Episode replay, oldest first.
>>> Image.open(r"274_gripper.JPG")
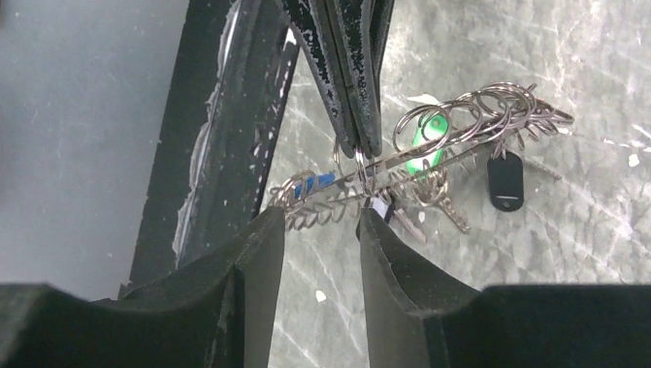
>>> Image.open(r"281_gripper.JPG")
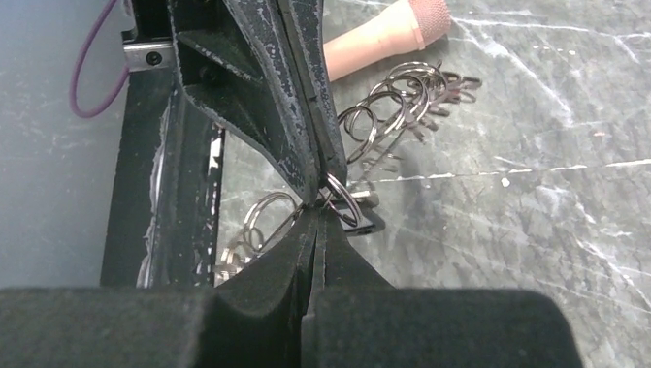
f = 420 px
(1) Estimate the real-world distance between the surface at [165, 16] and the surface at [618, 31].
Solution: 36.3 centimeters
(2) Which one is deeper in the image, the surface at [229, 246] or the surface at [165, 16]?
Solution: That would be the surface at [229, 246].
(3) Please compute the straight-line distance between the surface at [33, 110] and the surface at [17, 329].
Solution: It's about 57.5 centimeters.
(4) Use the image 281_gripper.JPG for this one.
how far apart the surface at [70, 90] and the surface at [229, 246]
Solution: They're about 29.1 centimeters apart.
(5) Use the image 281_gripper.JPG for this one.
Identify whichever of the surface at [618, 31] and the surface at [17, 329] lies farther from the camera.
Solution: Probably the surface at [618, 31].
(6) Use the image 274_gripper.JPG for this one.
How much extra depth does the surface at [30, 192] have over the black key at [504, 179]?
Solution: That's about 18.5 centimeters.
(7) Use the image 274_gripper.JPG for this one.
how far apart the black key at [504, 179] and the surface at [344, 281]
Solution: It comes to 14.6 centimeters.
